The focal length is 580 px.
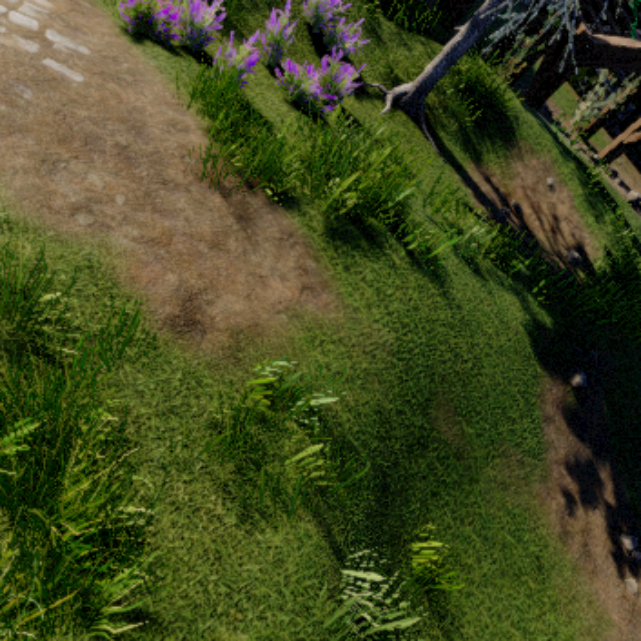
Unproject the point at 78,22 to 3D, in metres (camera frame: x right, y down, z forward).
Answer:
(-2.46, -2.98, 6.55)

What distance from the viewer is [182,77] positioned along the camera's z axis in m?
6.62

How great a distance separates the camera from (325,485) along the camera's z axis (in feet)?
14.5

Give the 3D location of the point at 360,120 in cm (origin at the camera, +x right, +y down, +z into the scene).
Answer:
(61, -286, 904)

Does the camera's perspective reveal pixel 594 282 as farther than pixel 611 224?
No

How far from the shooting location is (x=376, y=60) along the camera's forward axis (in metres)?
10.2

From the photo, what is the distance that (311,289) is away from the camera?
5.61 metres

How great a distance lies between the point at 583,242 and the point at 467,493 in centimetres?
670

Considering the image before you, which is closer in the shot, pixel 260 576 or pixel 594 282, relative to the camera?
pixel 260 576

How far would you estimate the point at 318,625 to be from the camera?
366 centimetres

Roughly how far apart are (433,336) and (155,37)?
4548 millimetres

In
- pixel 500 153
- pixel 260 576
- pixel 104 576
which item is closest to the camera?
pixel 104 576

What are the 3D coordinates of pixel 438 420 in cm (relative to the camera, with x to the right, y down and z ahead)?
(128, 110, 614)

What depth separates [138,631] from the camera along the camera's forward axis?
2.98 m

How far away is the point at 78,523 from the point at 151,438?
2.77 ft

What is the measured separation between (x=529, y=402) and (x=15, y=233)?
6.08 metres

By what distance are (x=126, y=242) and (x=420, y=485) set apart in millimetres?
3532

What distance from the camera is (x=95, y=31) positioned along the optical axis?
21.5 feet

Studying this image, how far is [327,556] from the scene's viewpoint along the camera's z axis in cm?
405

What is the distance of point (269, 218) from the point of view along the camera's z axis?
19.0ft

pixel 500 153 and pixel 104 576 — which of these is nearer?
pixel 104 576

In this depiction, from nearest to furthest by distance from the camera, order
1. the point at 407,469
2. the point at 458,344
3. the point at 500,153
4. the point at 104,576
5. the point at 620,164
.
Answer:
the point at 104,576, the point at 407,469, the point at 458,344, the point at 500,153, the point at 620,164

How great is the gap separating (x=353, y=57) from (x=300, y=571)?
8.42m
